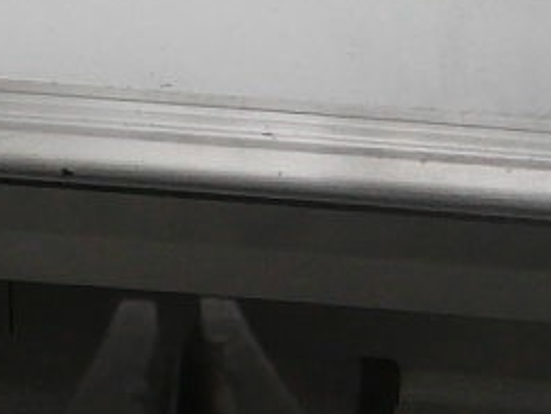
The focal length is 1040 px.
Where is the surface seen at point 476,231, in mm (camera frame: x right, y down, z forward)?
(43, 5, 233)

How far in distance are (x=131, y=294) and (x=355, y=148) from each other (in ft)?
0.239

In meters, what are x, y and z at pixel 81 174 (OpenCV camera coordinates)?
(-0.042, -0.007, 0.222)

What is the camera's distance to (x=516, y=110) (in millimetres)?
234

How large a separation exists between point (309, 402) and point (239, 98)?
0.419 feet

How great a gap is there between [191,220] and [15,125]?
44 millimetres

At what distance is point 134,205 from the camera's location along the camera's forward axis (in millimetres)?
225

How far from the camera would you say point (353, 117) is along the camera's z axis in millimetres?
230

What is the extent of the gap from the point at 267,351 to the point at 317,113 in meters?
0.086

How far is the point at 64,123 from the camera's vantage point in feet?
0.735

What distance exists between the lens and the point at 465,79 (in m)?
0.232

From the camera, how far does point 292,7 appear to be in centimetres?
22.6

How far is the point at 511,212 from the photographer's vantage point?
231mm

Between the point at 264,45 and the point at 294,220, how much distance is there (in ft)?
0.127

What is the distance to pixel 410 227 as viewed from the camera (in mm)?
232

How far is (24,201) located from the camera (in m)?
0.224

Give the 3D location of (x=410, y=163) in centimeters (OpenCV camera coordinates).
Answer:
(2.9, -1.0, 23.0)

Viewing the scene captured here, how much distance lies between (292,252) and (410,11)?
0.197ft
